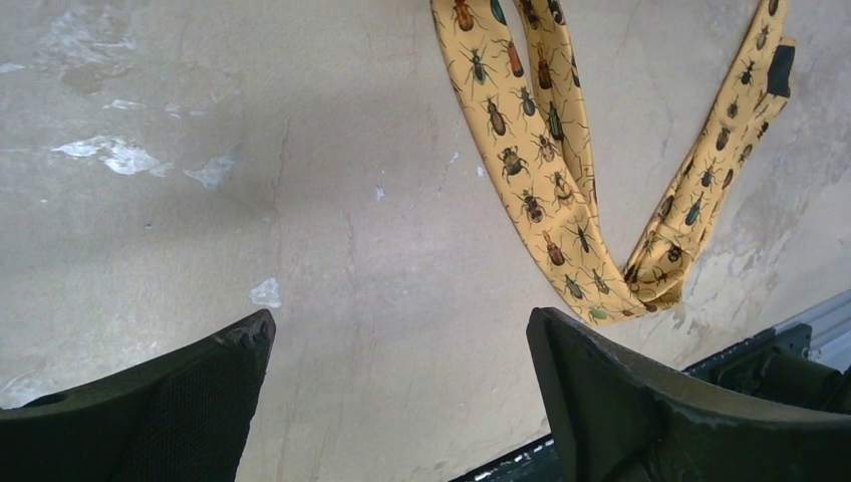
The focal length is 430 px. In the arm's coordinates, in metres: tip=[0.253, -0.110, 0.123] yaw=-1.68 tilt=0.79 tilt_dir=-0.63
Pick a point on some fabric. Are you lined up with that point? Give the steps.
Fabric: pixel (527, 121)
Spot straight below the gripper: (328, 257)
Offset right in the picture ≈ 0.125 m
Offset up in the picture ≈ 0.082 m
Picture right, in the arm's axes = (cos(yaw), sin(yaw)) = (cos(-1.68), sin(-1.68)) = (-0.109, -0.994)
Picture up, in the arm's axes = (-sin(yaw), cos(yaw)) = (0.994, -0.109)
Move = offset right × picture right + offset up × picture up = 0.125 × (-0.109, -0.994) + 0.082 × (0.994, -0.109) = (0.068, -0.133) m
Target = tip + move = (0.253, -0.110) + (0.068, -0.133) = (0.321, -0.243) m
Distance to move = √(0.068² + (-0.133)²) = 0.149 m
Lined up (within 0.02 m)? 0.149 ≥ 0.02, so no
